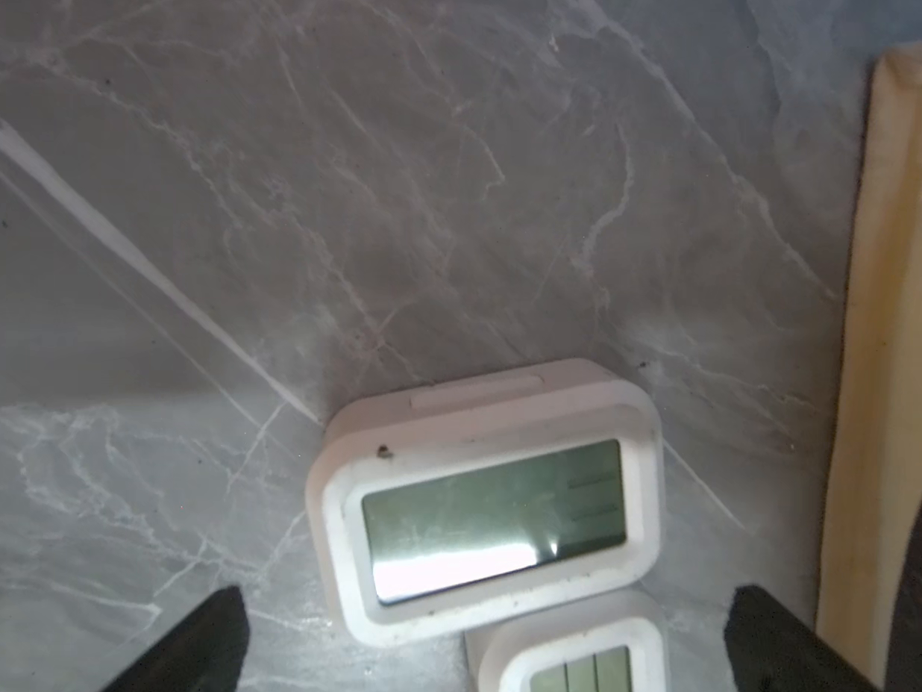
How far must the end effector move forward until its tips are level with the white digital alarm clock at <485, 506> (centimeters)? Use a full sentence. The fingertips would draw even with the white digital alarm clock at <485, 506> after a forward move of 2.9 centimeters.
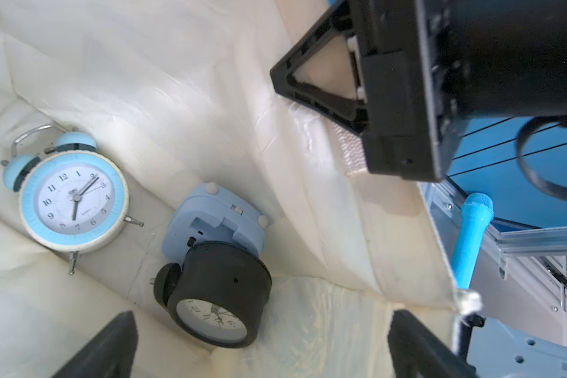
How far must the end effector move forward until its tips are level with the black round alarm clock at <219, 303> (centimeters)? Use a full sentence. The fingertips would draw even with the black round alarm clock at <219, 303> after a forward move of 9.8 centimeters.
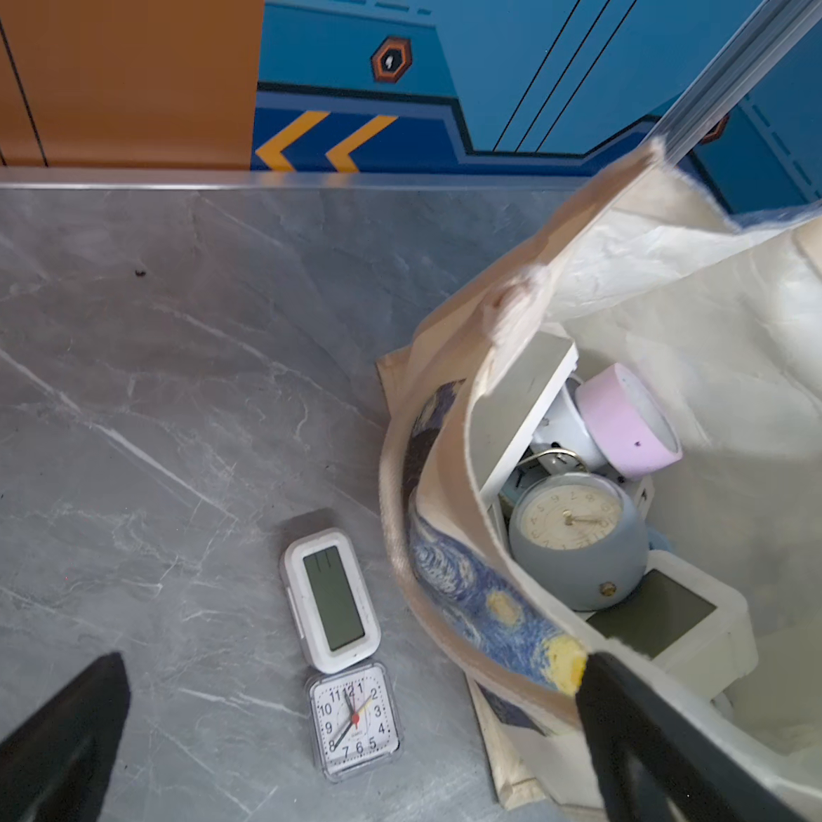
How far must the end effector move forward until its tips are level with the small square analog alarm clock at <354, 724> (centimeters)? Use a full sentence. The fingertips would draw even with the small square analog alarm clock at <354, 724> after a forward move of 13.5 centimeters.
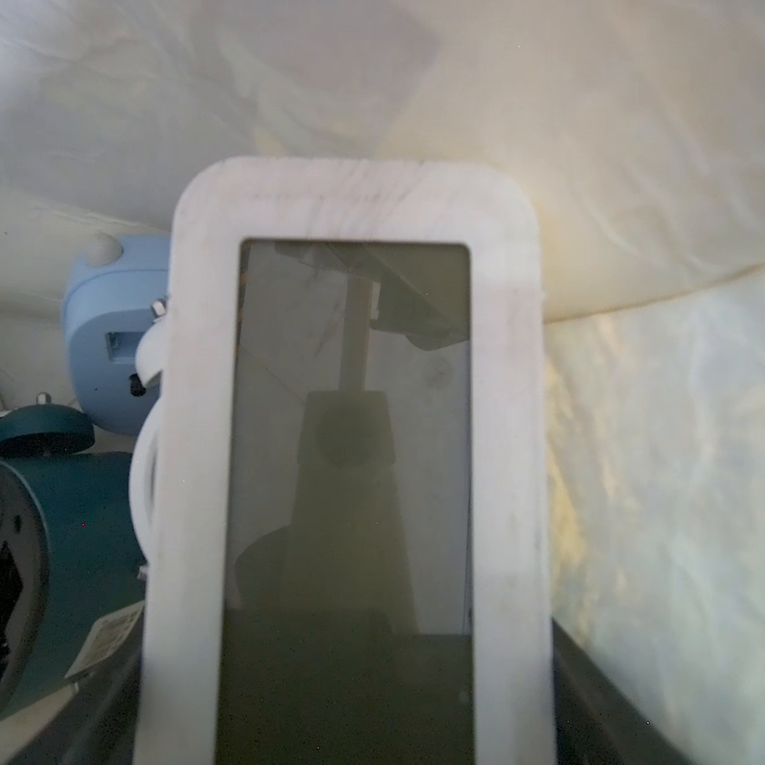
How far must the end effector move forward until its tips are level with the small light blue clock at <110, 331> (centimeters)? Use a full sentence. The fingertips would draw even with the small light blue clock at <110, 331> after a forward move of 8.6 centimeters.
